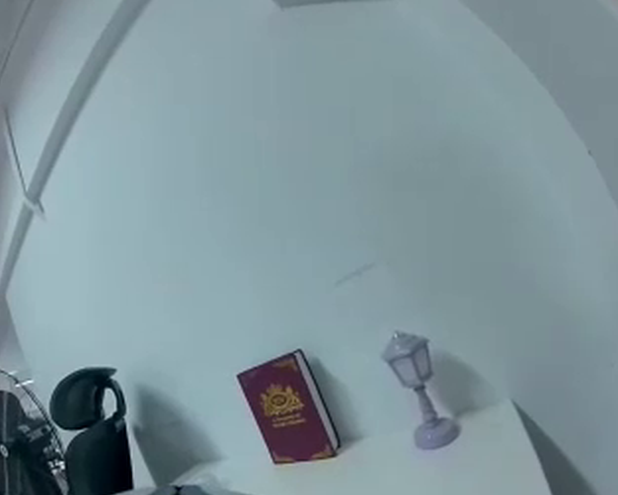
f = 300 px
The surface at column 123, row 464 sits 23.6 inches from the camera.
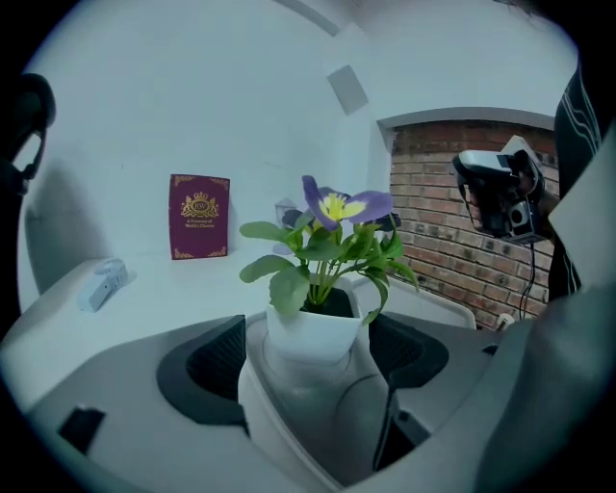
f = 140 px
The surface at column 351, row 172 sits 24.3 inches from the camera.
